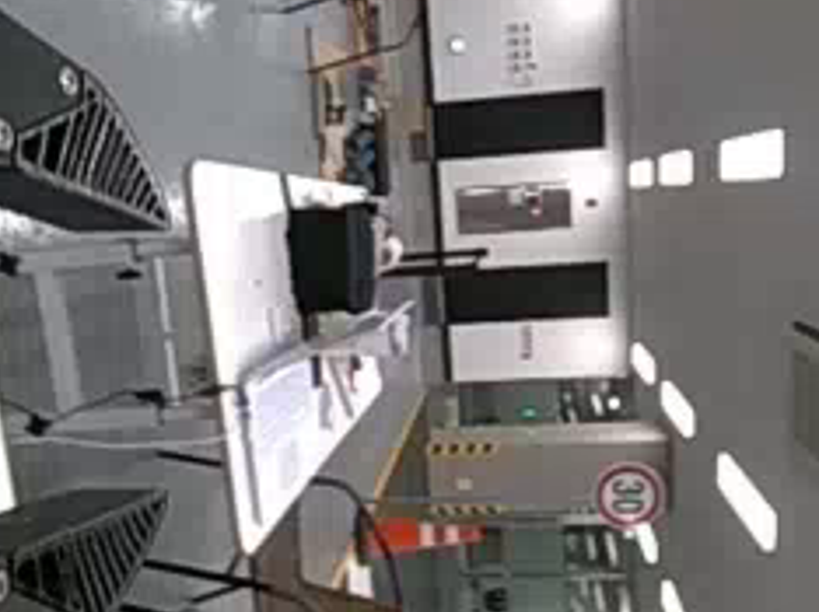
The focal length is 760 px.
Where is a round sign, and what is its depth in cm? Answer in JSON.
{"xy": [631, 484], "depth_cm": 516.5}
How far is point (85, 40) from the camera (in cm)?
218.9
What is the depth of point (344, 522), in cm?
477.9
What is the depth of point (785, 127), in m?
4.239
